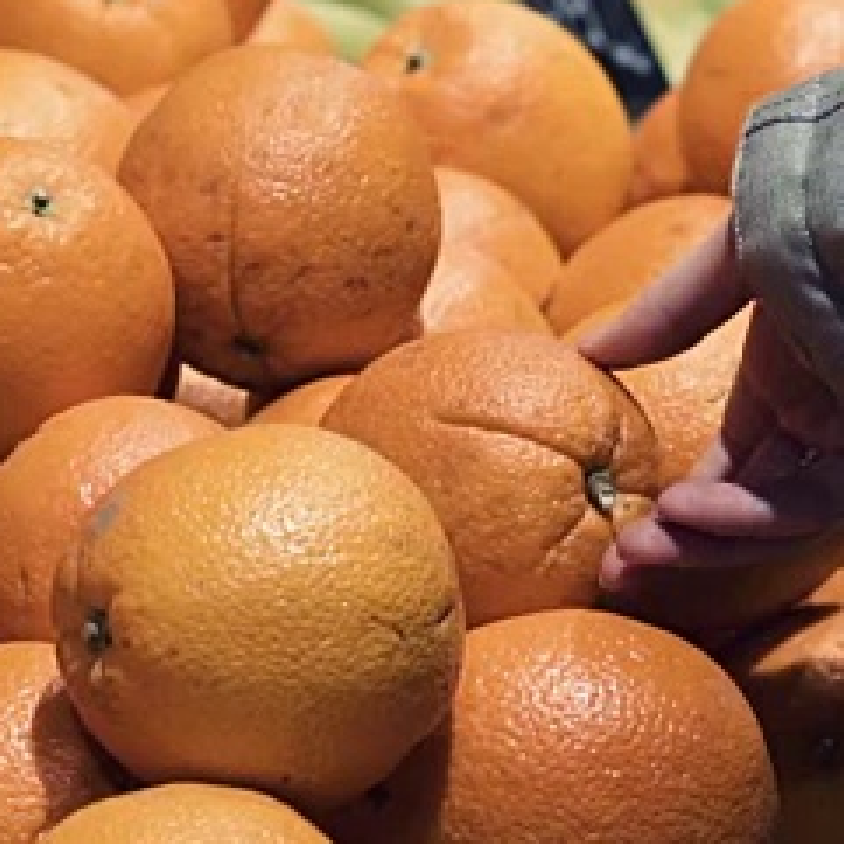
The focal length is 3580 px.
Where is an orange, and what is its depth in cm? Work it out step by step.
Pixel: (572, 768)
Opposite edges: (337, 817), (758, 726)
Size in pixels = √((758 − 337)² + (817 − 726)²) = 431 px
True size ≈ 7.3 cm
Depth = focal length × true size ÷ size in pixels = 3580 × 7.3 ÷ 431 = 60.6 cm
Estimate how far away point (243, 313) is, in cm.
69.9
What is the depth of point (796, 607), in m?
0.690
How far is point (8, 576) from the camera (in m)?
0.648
